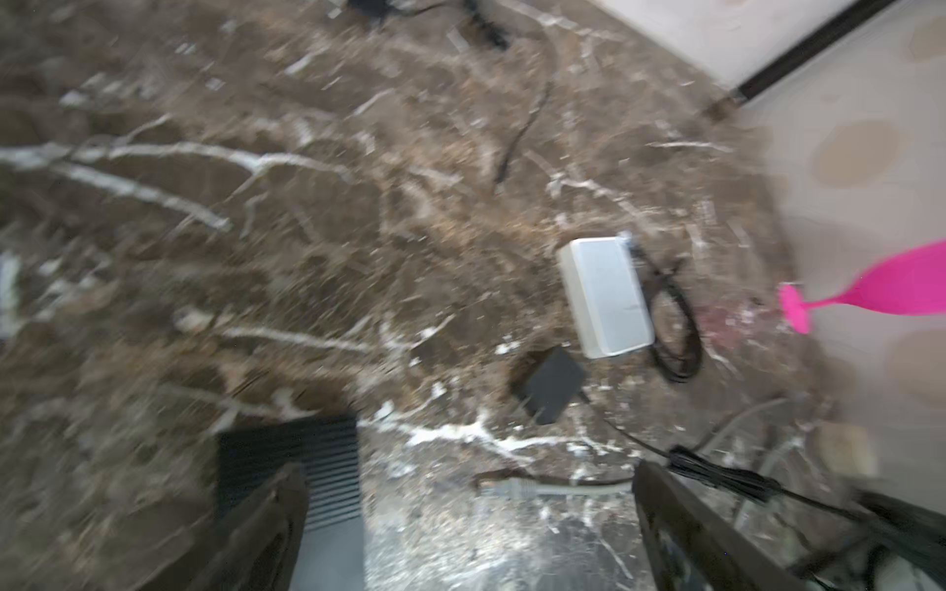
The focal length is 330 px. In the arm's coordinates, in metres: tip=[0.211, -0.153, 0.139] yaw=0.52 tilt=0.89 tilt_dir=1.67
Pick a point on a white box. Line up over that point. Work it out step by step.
White box: at (596, 263)
Where the gripper would land: (370, 447)
Gap right in the image ≈ 0.190 m
Gap up in the image ≈ 0.141 m
Image right, in the arm's axes = (cos(yaw), sin(yaw)) = (cos(0.52), sin(0.52)) = (0.868, 0.497)
Image up, in the arm's axes = (-sin(yaw), cos(yaw)) = (-0.497, 0.868)
Move = gap right × image right + gap up × image up = 0.190 × (0.868, 0.497) + 0.141 × (-0.497, 0.868) = (0.095, 0.217) m
Target = tip + move = (0.211, -0.153) + (0.095, 0.217) = (0.306, 0.064) m
Length of the move = √(0.095² + 0.217²) = 0.237 m
Lined up before the move (within 0.02 m)? 0.237 ≥ 0.02, so no
